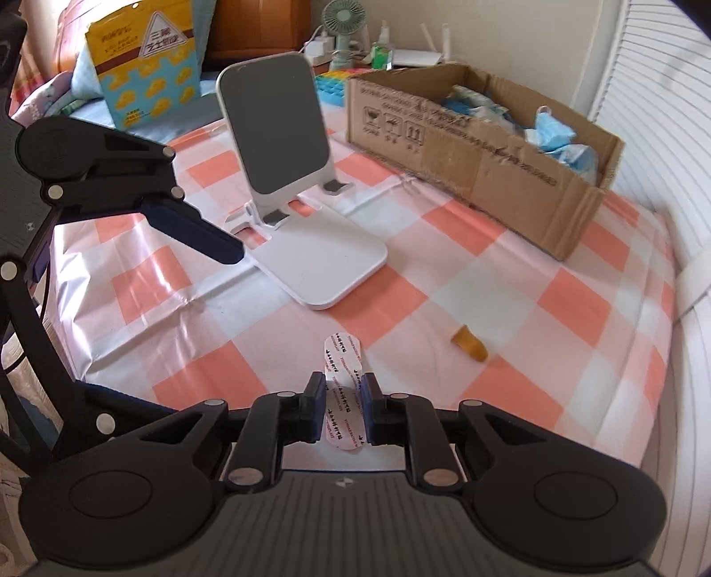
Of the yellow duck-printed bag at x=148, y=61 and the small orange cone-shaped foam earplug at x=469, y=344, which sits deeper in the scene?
yellow duck-printed bag
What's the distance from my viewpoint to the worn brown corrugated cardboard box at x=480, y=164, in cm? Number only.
22.9
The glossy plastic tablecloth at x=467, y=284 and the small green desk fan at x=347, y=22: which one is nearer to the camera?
glossy plastic tablecloth
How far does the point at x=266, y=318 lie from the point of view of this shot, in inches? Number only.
7.7
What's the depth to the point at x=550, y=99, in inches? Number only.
12.3
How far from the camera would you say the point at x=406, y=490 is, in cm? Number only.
5.2
